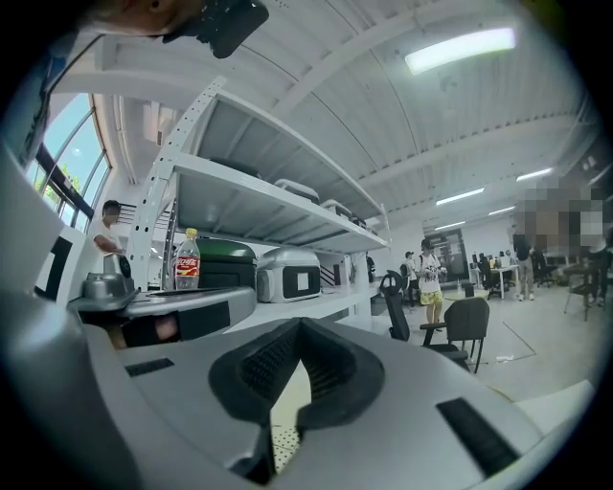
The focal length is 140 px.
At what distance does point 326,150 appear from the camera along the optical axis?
1.857 metres

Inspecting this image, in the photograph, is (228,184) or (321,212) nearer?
(228,184)

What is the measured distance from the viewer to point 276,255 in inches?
26.03

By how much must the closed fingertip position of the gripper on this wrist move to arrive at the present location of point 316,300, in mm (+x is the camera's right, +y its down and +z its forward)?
(61, 195, 538)

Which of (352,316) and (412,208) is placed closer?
(352,316)

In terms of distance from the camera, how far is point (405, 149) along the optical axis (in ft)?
5.595

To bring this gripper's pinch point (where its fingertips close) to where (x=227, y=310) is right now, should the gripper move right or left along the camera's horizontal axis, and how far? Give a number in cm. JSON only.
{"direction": "left", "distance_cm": 5.3}

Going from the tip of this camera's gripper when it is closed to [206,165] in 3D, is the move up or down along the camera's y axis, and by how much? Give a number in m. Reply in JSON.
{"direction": "up", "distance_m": 0.272}

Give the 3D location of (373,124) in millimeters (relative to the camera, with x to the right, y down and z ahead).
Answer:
(855, -1530, 1391)

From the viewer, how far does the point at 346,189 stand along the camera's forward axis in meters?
1.136

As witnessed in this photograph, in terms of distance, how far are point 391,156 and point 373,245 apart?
166.0 cm

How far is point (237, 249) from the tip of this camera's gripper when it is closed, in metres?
0.425

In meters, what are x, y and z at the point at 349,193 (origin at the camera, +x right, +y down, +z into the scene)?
(0.389, -0.465, 1.196)

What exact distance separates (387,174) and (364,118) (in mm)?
1123

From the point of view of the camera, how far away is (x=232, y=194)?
457mm

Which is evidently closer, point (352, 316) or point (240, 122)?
point (240, 122)

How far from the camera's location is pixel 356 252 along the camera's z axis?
5.924 ft

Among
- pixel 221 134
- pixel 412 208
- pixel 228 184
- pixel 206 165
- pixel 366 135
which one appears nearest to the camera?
pixel 206 165

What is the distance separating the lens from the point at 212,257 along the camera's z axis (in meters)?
0.392

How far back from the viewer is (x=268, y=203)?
544 millimetres

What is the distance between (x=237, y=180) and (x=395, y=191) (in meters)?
3.479

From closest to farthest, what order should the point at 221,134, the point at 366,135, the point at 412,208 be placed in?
the point at 221,134
the point at 366,135
the point at 412,208

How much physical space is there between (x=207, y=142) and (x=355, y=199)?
1.237 meters

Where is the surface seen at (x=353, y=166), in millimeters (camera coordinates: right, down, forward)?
(822, -1354, 2167)

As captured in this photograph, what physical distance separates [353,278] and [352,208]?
95.6cm

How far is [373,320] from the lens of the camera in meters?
1.435

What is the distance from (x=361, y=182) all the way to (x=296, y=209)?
8.093ft
